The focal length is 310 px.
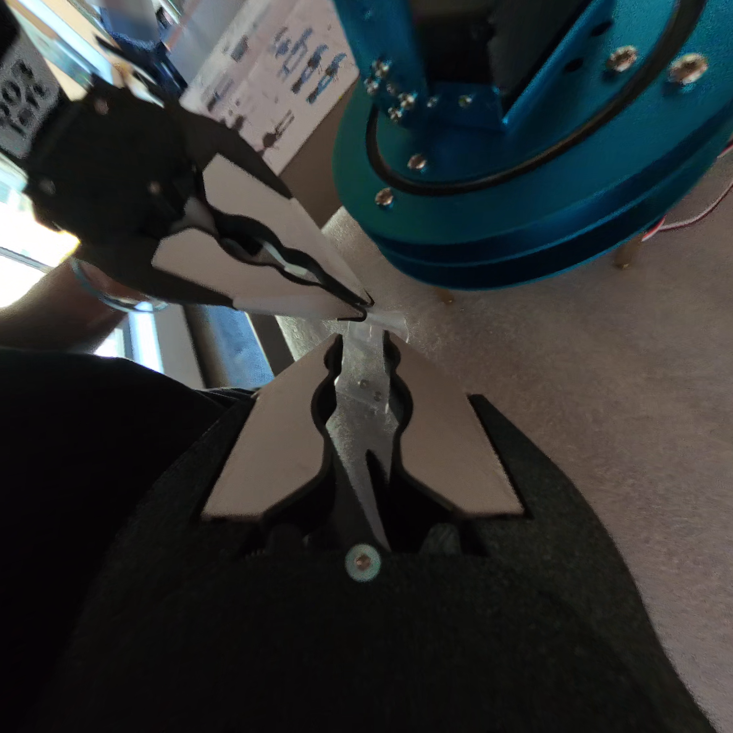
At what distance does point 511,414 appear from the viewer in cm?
13.0

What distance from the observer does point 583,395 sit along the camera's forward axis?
11.9 centimetres

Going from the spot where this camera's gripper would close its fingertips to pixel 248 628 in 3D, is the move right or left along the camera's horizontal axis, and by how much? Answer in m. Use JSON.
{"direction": "left", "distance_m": 0.016}

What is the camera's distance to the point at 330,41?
0.995 feet

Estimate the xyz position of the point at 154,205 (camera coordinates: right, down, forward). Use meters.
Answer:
(-0.098, -0.074, 0.143)

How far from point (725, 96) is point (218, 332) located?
2.47 m

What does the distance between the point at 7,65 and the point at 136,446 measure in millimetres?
189

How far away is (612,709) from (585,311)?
12.5 centimetres

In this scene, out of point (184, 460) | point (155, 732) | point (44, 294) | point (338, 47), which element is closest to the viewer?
point (155, 732)

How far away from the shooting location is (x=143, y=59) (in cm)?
283.5

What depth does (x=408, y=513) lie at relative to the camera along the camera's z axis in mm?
74

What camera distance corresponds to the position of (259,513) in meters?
0.06

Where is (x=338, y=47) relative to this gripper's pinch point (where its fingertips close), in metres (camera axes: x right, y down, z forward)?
(-0.026, -0.290, 0.141)

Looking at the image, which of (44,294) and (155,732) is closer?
(155,732)

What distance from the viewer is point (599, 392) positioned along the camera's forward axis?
4.58 inches

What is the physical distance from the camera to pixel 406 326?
0.17 m

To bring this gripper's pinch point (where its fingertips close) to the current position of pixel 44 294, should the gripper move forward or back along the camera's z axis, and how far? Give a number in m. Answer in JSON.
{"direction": "forward", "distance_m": 0.086}

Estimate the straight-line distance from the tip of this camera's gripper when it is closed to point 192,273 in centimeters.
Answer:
8.6

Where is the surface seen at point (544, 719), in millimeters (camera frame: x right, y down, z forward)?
(21, 43, 37)

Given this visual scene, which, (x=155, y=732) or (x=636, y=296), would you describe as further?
(x=636, y=296)

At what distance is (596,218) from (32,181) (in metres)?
0.22

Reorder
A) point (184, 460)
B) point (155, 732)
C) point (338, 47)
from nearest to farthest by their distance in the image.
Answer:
point (155, 732)
point (184, 460)
point (338, 47)

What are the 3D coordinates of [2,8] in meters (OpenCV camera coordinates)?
(-0.116, -0.114, 0.098)

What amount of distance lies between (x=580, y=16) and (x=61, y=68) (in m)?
5.10

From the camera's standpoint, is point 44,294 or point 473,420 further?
point 44,294

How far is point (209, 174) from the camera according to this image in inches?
5.76

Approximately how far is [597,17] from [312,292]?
123 mm
